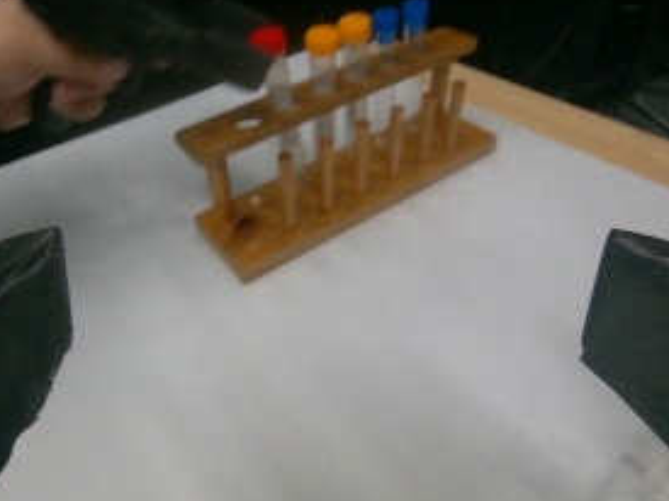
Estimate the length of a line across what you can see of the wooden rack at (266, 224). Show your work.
Actual size ≈ 19.5 cm
Opposite edges: (210, 206), (461, 106)
Size in pixels = √((461 - 210)² + (206 - 106)²) = 270 px
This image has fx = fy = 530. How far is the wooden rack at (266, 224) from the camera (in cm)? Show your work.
Distance = focal length × actual size / size in pixels = 530 × 19.5 / 270 = 38.3 cm
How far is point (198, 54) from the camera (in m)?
0.272
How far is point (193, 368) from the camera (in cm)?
29.6
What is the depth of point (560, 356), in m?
0.281
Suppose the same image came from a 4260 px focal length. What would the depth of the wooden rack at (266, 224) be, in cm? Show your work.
Distance = focal length × actual size / size in pixels = 4260 × 19.5 / 270 = 307.7 cm
